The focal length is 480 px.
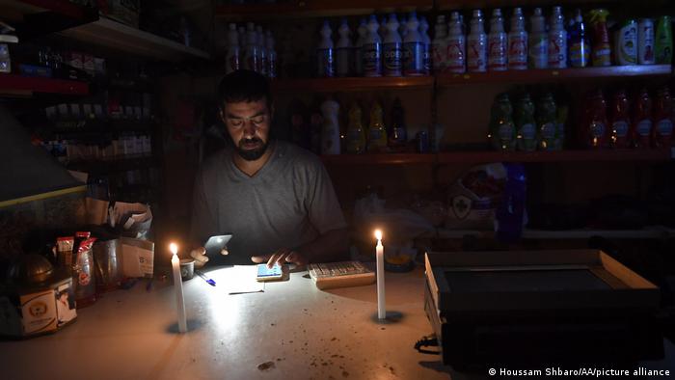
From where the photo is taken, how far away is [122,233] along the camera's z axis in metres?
1.56

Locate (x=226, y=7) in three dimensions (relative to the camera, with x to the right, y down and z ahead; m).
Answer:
(-0.59, -0.97, 2.56)

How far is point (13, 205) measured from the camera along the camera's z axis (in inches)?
53.4

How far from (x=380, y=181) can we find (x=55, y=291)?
6.70 feet

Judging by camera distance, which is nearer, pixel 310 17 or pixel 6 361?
pixel 6 361

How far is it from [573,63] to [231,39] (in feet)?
5.85

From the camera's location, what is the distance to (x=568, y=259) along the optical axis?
46.3 inches

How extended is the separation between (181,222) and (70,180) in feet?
4.03

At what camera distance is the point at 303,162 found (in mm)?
2174

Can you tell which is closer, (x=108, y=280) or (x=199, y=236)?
(x=108, y=280)

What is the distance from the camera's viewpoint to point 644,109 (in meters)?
2.51

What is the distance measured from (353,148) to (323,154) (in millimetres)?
182

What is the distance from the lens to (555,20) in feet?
7.97

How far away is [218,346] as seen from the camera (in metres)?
1.08

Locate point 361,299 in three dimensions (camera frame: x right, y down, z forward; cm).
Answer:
(7, 31, 134)

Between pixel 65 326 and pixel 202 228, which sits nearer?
pixel 65 326

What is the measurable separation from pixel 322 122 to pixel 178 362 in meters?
1.86

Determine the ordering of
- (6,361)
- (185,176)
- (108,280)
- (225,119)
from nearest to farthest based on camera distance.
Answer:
(6,361) → (108,280) → (225,119) → (185,176)

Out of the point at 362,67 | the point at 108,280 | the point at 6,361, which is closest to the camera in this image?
the point at 6,361

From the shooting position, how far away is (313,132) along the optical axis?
2729 millimetres

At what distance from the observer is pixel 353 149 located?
8.85ft

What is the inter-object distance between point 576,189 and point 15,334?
9.24ft

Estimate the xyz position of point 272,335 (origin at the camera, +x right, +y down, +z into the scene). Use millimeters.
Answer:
(-152, 340, 1124)
